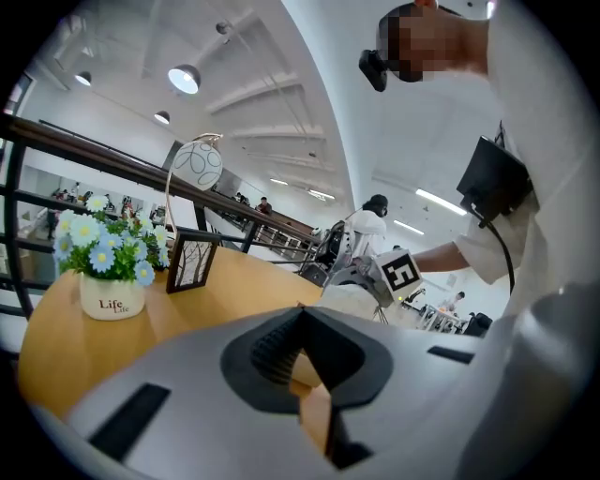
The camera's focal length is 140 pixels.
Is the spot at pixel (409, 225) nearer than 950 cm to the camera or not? yes
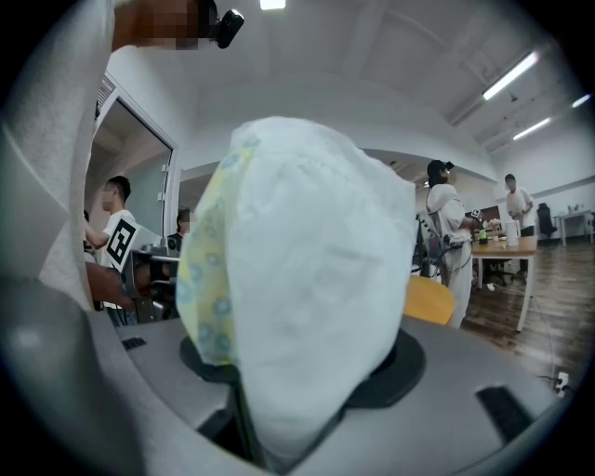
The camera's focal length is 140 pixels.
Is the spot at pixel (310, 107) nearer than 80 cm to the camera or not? no
